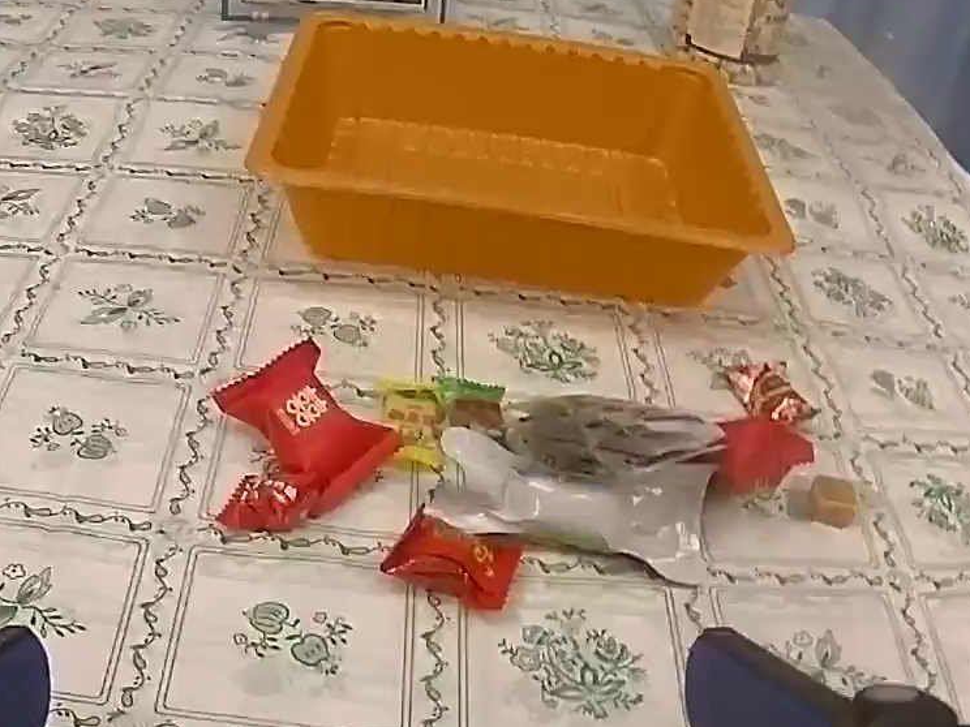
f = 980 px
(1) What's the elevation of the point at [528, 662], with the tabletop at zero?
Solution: 0.000 m
